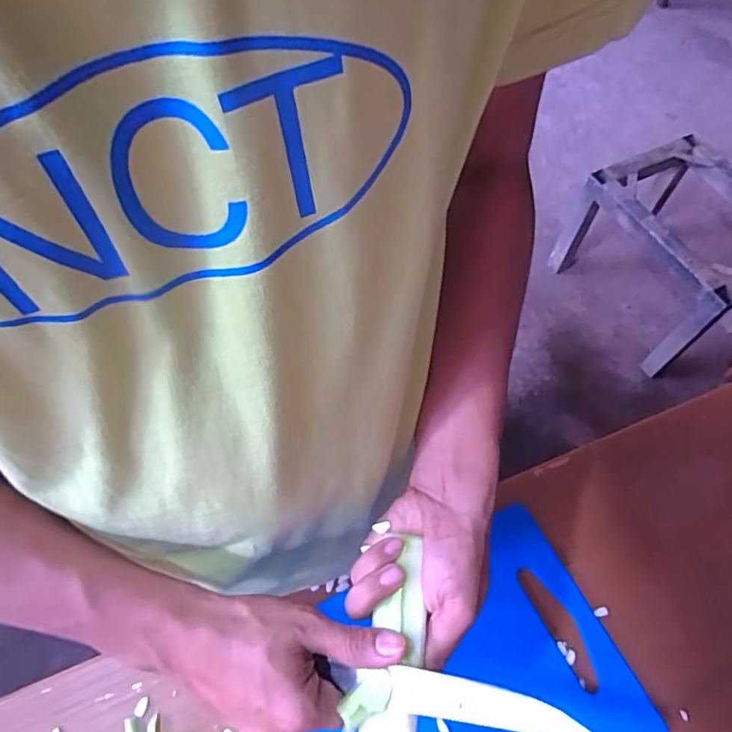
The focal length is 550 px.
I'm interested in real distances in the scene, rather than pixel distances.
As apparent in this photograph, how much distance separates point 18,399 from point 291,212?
135 millimetres

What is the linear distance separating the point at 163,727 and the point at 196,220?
1.504 feet

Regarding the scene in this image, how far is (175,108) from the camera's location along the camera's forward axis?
0.171 m

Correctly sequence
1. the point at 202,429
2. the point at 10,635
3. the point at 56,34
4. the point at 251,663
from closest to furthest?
the point at 56,34 < the point at 202,429 < the point at 251,663 < the point at 10,635

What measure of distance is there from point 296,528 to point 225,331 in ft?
0.559

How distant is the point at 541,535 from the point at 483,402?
262 mm

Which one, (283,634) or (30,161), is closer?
(30,161)

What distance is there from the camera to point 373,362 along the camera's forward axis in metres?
0.281

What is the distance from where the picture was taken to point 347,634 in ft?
1.028

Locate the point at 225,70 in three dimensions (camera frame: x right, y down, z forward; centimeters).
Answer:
(-4.0, -8.4, 16.2)

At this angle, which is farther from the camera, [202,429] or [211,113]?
[202,429]

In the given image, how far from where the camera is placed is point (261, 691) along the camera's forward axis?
0.294 metres

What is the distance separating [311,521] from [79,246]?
0.746 feet

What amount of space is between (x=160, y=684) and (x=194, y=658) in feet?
0.717

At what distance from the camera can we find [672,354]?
148.6 cm

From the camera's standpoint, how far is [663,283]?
1698 mm

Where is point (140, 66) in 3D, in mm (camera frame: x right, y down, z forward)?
(-64, -84, 160)

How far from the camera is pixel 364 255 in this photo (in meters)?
0.230

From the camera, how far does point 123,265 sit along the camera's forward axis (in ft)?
0.641

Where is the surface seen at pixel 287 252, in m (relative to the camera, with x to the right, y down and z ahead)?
(-0.030, -0.042, 0.210)

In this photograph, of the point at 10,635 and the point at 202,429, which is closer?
the point at 202,429

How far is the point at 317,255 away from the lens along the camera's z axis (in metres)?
0.218

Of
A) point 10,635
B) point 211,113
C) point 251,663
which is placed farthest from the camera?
point 10,635
